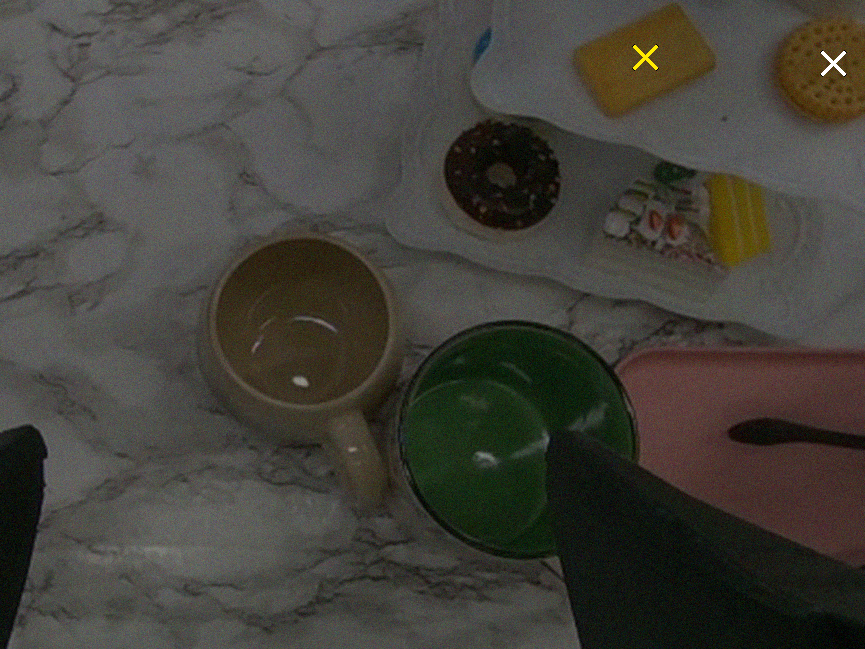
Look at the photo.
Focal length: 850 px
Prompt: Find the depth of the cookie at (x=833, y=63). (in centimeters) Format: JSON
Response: {"estimate_cm": 37.1}

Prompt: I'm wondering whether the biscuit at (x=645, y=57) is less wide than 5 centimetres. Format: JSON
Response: {"estimate": true}

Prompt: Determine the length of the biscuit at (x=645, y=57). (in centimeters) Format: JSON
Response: {"estimate_cm": 5.8}

